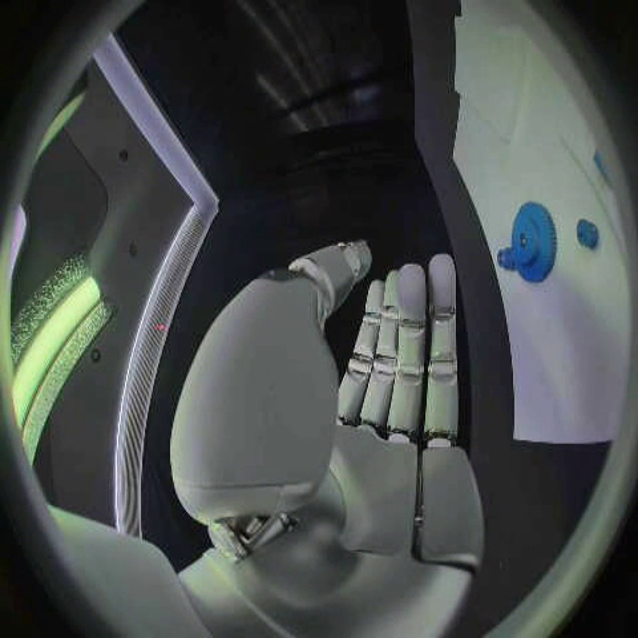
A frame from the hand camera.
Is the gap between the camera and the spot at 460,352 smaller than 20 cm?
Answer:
Nope
